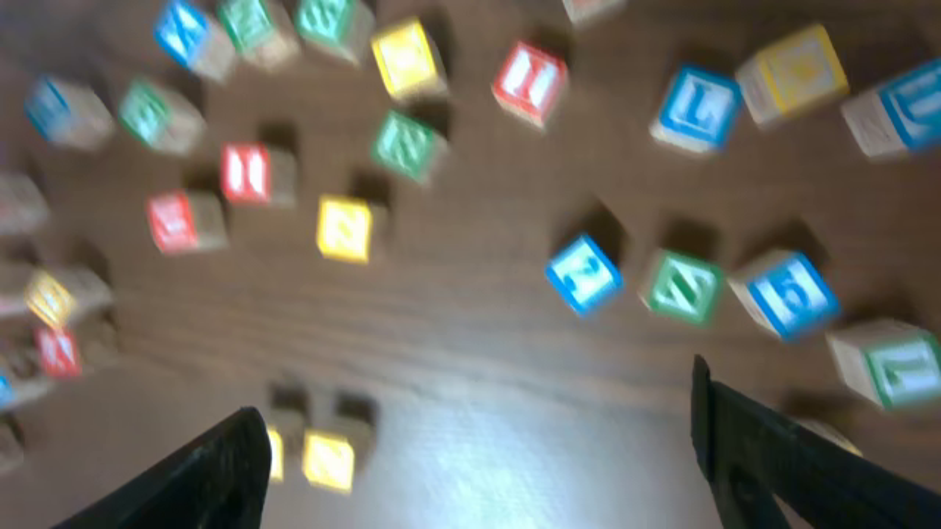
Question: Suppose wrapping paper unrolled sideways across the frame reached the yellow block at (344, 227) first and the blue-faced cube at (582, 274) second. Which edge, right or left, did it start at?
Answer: left

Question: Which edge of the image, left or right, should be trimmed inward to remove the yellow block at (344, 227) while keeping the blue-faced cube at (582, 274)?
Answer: left

